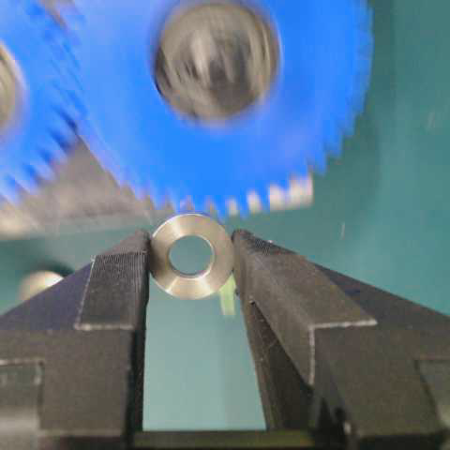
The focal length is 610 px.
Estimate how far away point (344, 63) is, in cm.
16.7
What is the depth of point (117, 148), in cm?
17.2
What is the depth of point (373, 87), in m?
0.235
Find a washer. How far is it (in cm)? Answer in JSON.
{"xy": [186, 286], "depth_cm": 16.9}
